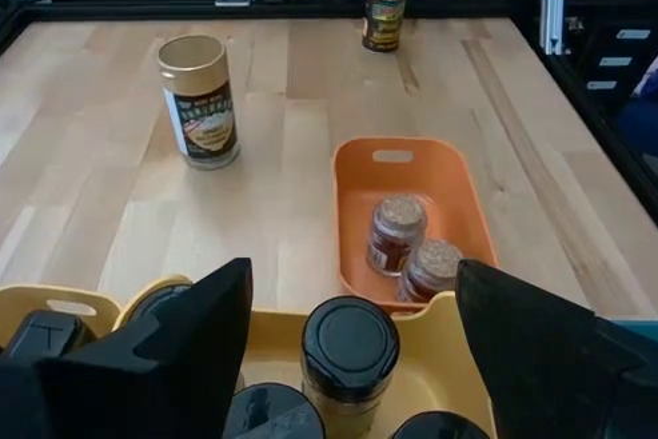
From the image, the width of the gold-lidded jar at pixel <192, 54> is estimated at 0.06 metres.
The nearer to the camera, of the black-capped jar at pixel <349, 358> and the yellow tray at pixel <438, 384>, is the black-capped jar.
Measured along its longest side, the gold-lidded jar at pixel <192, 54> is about 0.12 metres.
